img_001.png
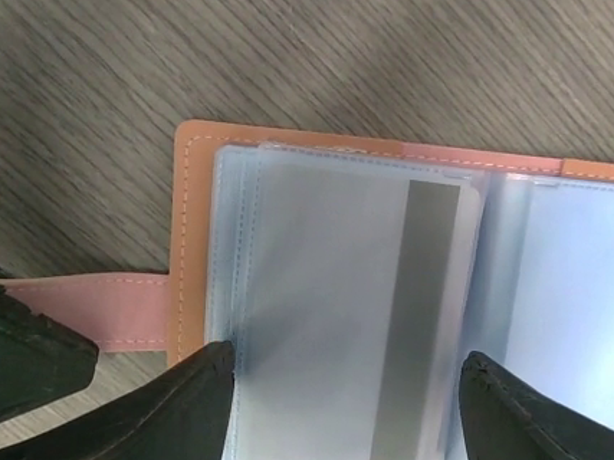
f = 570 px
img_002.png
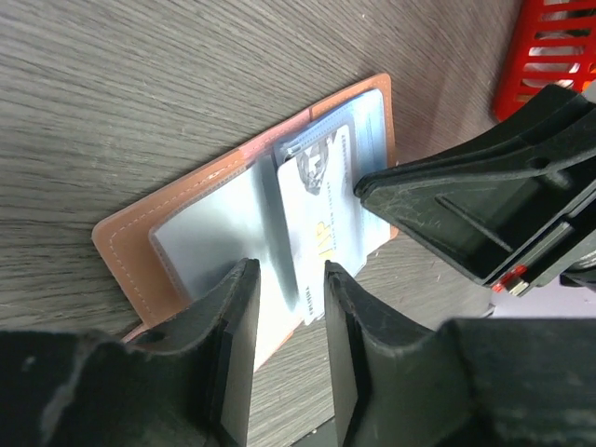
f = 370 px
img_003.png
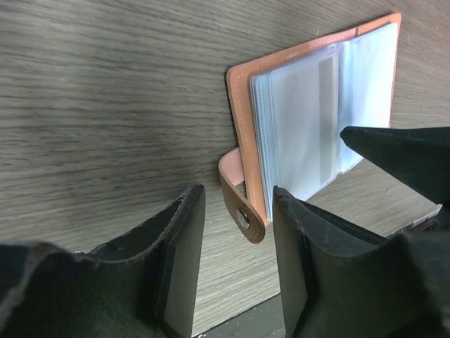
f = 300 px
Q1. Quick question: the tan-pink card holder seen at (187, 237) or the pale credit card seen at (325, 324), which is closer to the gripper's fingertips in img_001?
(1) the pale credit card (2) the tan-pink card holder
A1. 1

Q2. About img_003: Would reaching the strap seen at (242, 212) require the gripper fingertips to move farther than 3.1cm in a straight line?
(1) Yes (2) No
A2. 2

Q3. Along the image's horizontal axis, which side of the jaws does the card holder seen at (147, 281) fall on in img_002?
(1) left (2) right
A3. 1

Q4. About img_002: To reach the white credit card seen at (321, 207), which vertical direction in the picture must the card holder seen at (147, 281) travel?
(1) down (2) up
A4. 2

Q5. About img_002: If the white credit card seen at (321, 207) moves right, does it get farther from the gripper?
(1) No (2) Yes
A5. 2

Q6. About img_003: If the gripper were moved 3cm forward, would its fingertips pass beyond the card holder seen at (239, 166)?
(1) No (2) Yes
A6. 2

